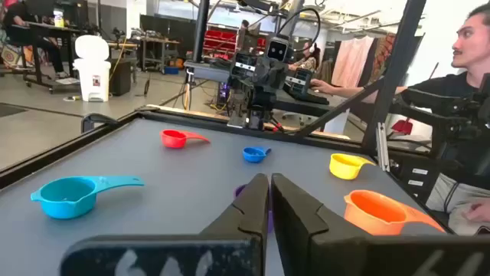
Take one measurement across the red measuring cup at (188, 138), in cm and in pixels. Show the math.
Actual size ≈ 11.3 cm
Edges: (161, 138), (206, 138)
Size in the image = 206 - 161 = 45 px
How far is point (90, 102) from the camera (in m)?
3.531
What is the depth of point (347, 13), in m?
4.139
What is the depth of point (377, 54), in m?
4.198
